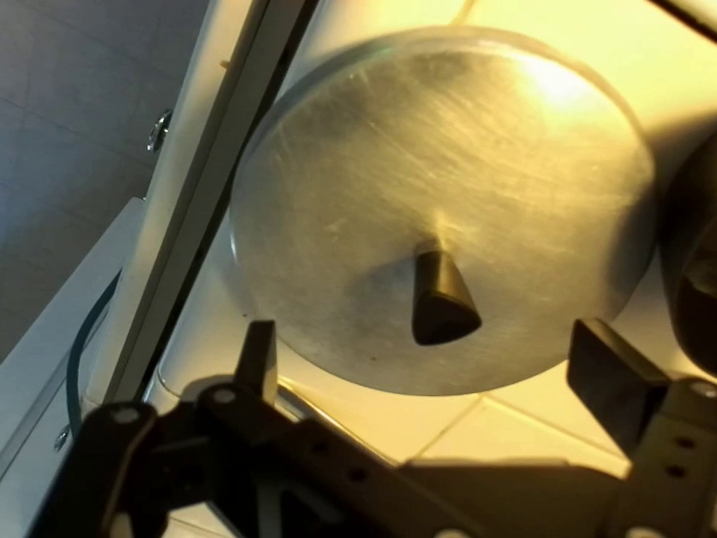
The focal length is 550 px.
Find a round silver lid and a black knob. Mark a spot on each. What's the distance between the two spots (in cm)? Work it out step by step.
Round silver lid: pixel (454, 143), depth ≈ 17.4 cm
Black knob: pixel (447, 320), depth ≈ 17.2 cm
Offset in the image plane ≈ 5.6 cm
Depth offset = 17.4 - 17.2 = 0.2 cm
Distance = √(offset in the image plane² + depth offset²) = √(5.6² + 0.2²) = 5.6 cm
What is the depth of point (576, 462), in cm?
29.6
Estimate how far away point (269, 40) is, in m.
0.234
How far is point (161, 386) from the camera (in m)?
0.303
